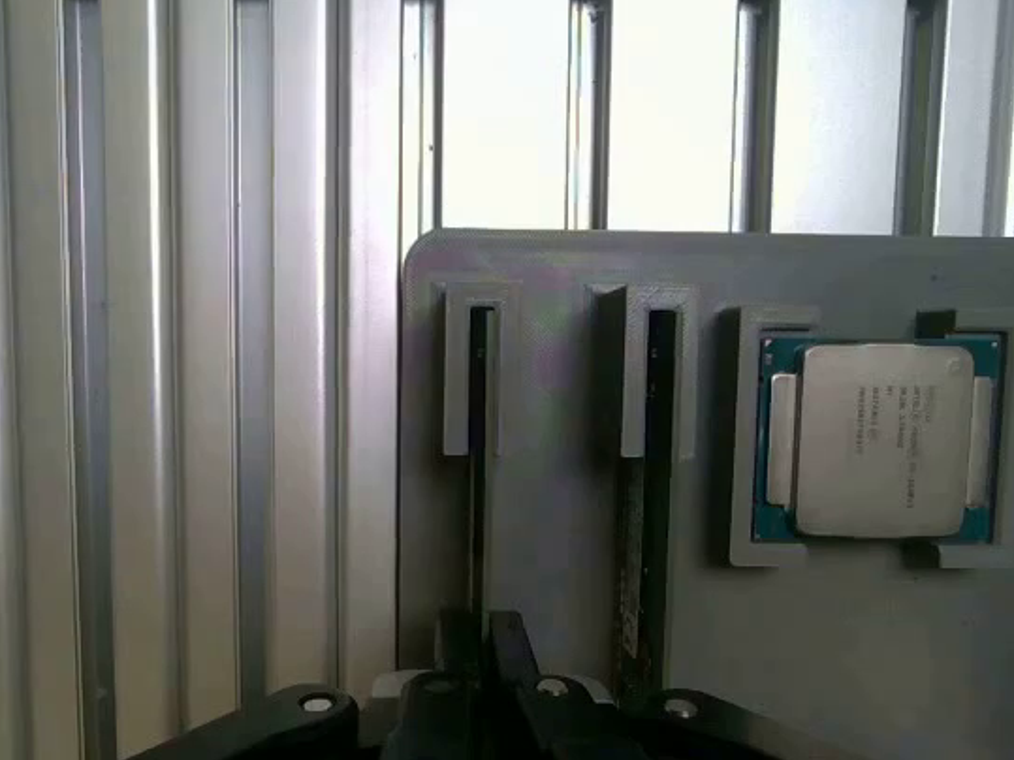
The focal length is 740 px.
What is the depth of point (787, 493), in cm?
15.9
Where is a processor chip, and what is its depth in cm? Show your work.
Position in the image: (879, 437)
Edge pixels: (880, 536), (891, 343)
Apparent size = √((891 − 880)² + (536 − 343)²) = 193 px
True size ≈ 4.2 cm
Distance from the camera = focal length × true size / apparent size = 740 × 4.2 / 193 = 16.1 cm
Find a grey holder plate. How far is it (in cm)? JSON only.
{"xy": [561, 399], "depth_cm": 17.1}
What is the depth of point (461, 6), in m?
0.17
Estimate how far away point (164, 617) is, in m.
0.18
